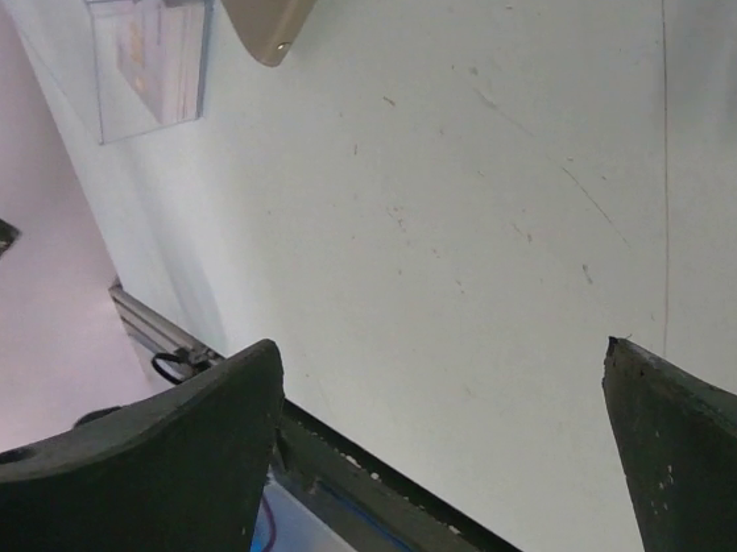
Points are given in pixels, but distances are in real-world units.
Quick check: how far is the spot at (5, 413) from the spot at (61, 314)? Just about 13.7 centimetres.
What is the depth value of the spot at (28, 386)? Around 77.5 centimetres.
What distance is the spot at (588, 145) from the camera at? It's roughly 17.8 centimetres from the lens.
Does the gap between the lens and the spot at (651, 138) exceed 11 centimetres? yes
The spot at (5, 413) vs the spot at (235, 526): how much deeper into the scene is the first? 64.8 centimetres.
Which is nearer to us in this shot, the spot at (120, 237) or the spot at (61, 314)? The spot at (120, 237) sits closer.
